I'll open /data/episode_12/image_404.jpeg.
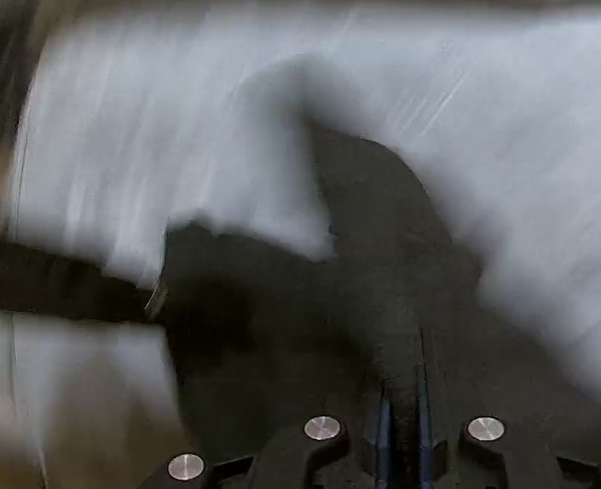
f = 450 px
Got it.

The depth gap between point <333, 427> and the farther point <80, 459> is 11.6 centimeters.
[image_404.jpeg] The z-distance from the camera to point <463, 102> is 40.5 centimeters.
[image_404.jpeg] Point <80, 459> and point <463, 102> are 43.3 centimeters apart.
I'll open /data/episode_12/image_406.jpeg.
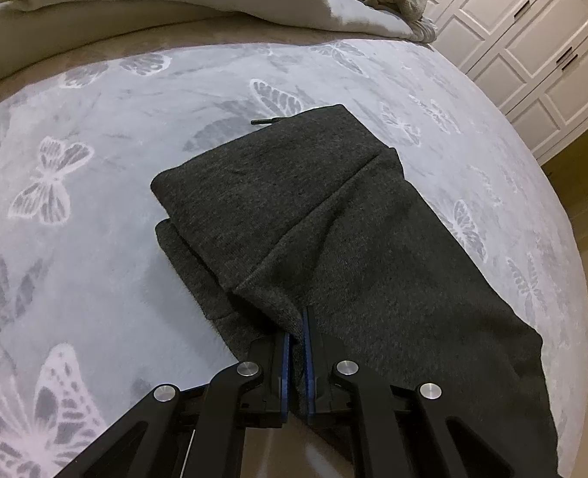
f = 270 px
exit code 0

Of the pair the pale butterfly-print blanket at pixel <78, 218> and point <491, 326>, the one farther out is point <491, 326>.
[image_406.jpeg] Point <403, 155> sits 25.3 centimeters from the camera.
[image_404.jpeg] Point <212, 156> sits 35.1 centimeters from the camera.
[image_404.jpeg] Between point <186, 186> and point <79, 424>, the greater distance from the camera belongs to point <186, 186>.
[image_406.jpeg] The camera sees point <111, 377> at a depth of 8.5 centimeters.
